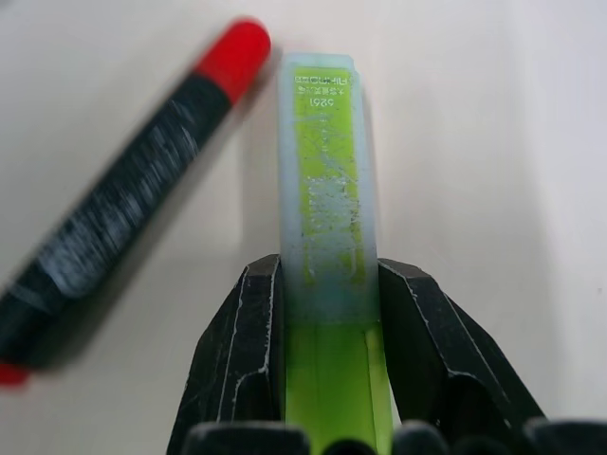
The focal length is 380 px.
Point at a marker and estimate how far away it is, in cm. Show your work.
Pixel: (77, 258)
Edge pixels: (100, 180), (149, 219)
Apparent span = √((149 − 100)² + (219 − 180)²) = 63 px
Actual span ≈ 1.5 cm
Depth = focal length × actual span ÷ apparent span = 380 × 1.5 ÷ 63 = 9.0 cm
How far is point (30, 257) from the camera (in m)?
0.09
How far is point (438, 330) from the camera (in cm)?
6.4
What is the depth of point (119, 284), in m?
0.10
